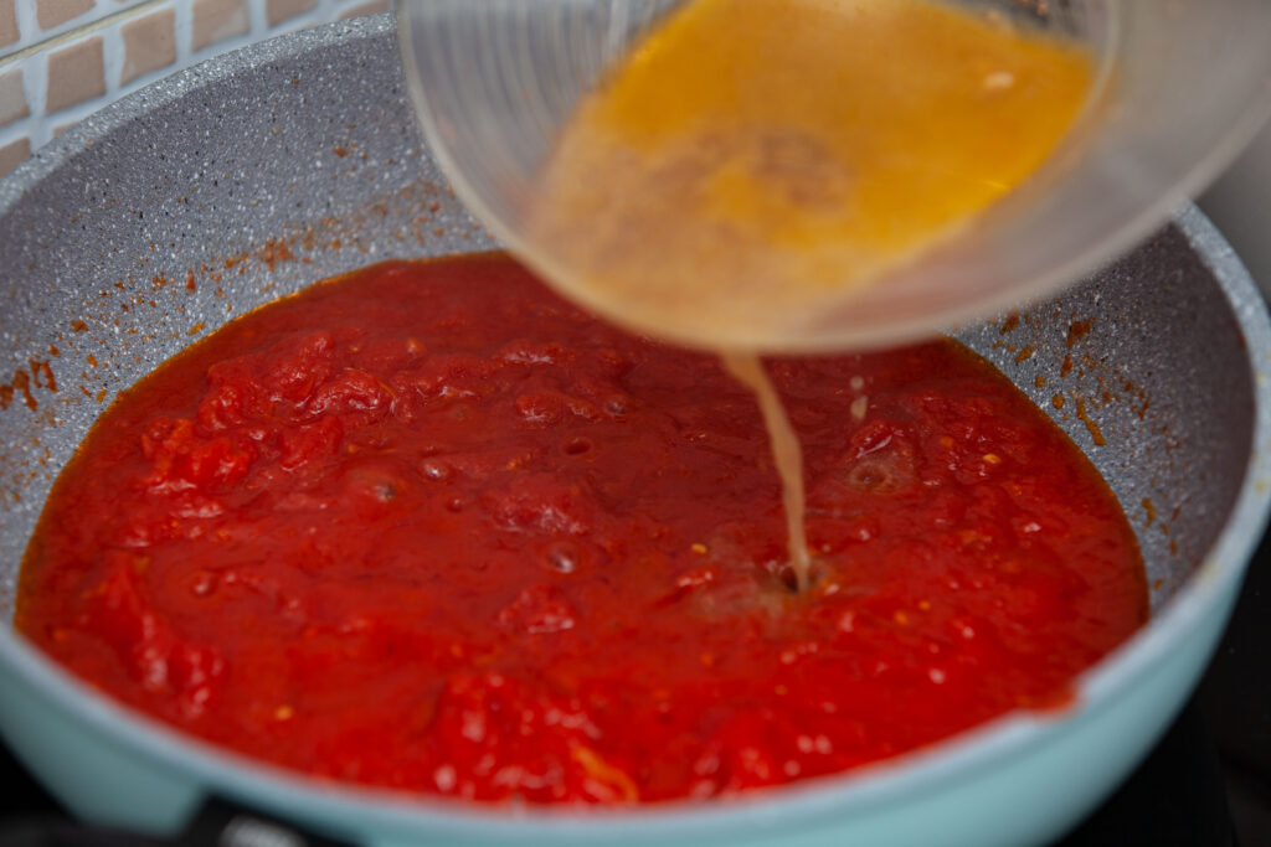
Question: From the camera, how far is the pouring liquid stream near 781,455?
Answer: about 0.434 m

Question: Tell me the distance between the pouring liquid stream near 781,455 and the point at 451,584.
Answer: about 0.073 m

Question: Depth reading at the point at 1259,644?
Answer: about 0.444 m

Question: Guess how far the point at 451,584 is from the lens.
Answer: about 0.432 m

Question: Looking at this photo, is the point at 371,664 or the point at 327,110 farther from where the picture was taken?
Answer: the point at 327,110

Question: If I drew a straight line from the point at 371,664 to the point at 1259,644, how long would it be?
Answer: about 0.186 m

